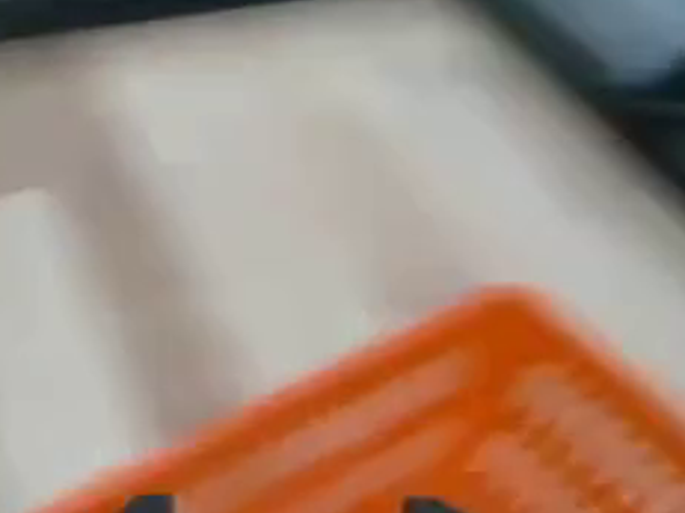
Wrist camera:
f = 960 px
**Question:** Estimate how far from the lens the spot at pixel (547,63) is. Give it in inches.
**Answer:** 18.0 inches

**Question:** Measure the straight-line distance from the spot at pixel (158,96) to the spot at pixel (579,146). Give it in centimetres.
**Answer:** 17.2 centimetres

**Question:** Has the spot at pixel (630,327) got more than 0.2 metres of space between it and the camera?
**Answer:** yes

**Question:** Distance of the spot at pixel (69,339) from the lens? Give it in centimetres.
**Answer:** 29.3 centimetres

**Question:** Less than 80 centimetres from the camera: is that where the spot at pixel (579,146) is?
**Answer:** yes

